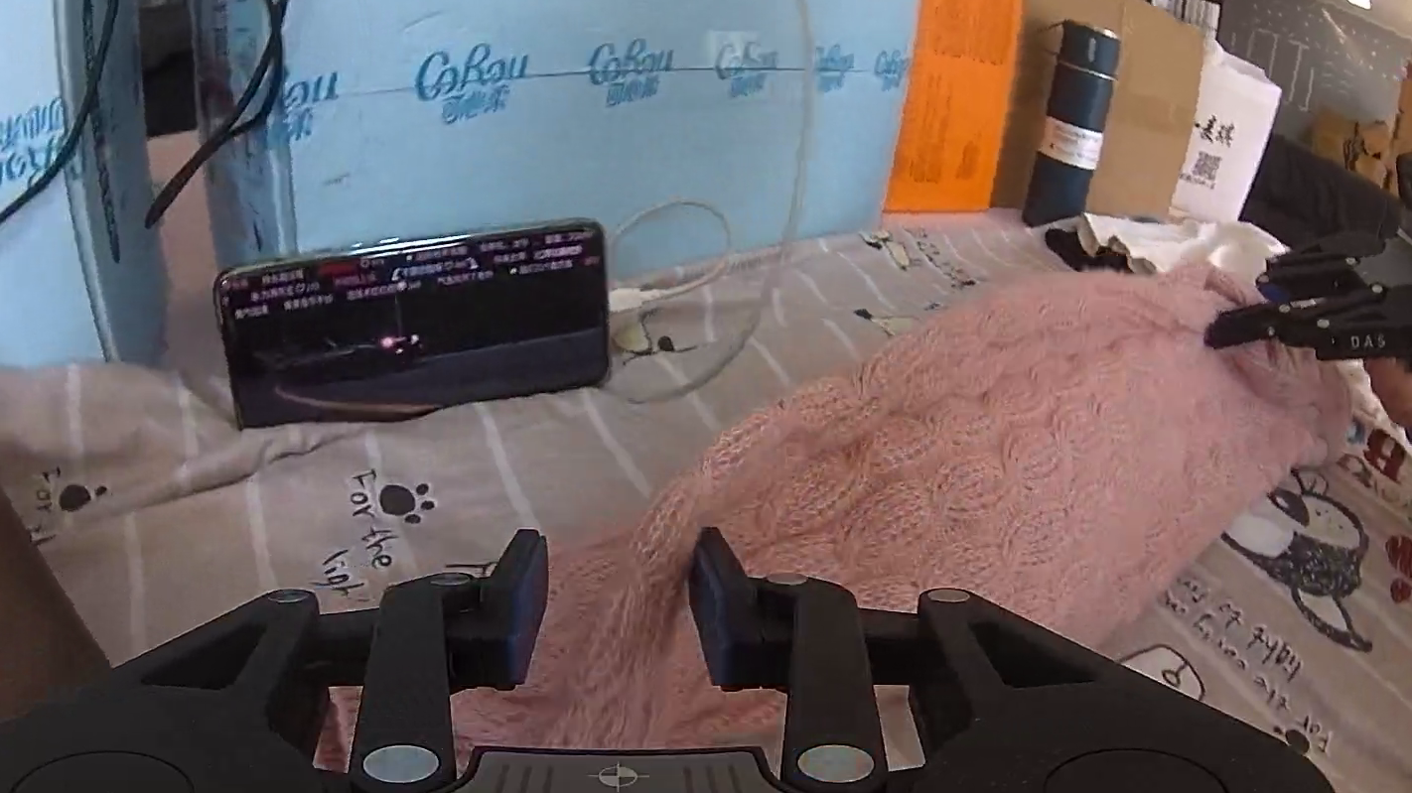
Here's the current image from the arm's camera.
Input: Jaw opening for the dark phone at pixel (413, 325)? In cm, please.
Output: 6.9 centimeters.
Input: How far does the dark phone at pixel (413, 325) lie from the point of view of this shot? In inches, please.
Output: 11.1 inches.
